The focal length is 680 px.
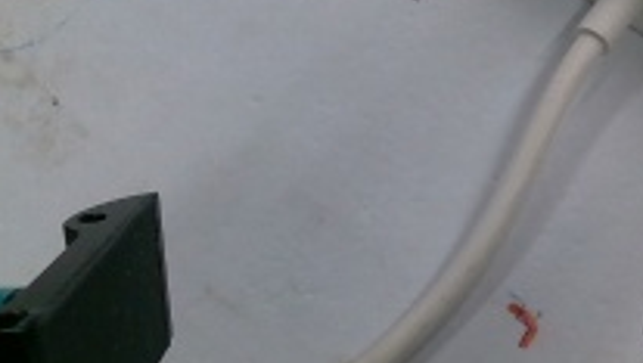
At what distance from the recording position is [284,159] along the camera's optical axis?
0.602 feet

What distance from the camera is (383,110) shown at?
0.604ft

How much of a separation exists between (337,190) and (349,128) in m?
0.018

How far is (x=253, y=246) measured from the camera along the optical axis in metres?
0.178

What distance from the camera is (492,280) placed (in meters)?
0.169

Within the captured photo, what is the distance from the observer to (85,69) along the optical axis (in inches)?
7.78

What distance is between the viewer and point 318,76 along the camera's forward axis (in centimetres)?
18.9

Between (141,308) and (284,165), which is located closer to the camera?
(141,308)

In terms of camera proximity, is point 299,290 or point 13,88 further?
point 13,88

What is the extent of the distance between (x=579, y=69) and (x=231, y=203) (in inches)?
3.77

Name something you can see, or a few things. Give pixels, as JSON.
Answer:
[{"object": "cord", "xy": [451, 280]}]

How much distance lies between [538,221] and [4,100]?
0.500 feet

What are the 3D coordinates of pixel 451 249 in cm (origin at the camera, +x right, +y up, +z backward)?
(3.4, -1.8, -17.2)

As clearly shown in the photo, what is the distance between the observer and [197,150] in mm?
187

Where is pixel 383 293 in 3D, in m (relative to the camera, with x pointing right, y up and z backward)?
(0.016, -0.029, -0.171)

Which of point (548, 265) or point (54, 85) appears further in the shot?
point (54, 85)

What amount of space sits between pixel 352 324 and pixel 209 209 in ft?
0.161

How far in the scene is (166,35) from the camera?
7.78 inches
